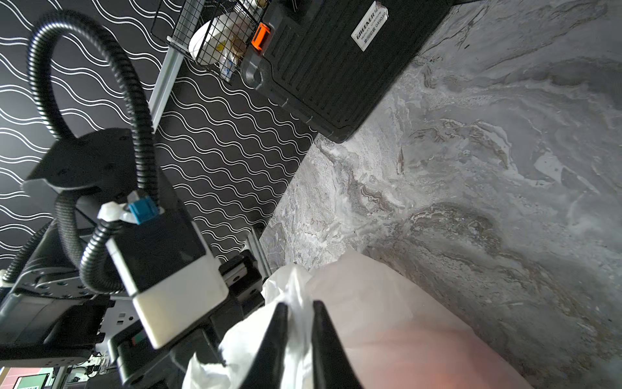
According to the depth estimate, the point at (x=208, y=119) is 56.5 cm from the camera.
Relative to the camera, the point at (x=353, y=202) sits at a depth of 47.3 cm.
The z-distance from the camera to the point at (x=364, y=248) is 41.7 cm.
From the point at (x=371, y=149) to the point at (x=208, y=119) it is 41.5 cm.
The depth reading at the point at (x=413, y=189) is 37.8 cm.
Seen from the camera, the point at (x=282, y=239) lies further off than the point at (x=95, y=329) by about 29.7 cm.
